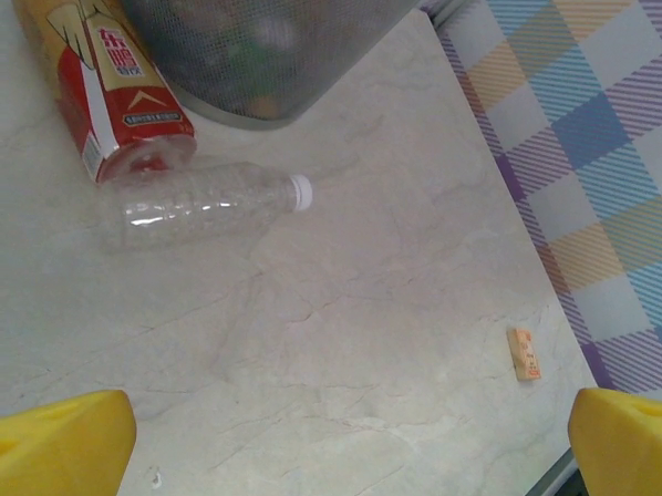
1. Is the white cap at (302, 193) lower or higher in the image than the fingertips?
higher
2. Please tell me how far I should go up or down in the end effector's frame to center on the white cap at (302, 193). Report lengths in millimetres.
down: 43 mm
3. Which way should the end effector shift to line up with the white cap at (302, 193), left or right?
left
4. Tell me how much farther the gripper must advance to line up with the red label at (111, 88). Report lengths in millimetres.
roughly 215 mm
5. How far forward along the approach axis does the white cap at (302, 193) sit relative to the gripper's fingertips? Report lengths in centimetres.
roughly 27.5 cm
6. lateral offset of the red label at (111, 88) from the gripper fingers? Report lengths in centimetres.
left: 14.6 cm
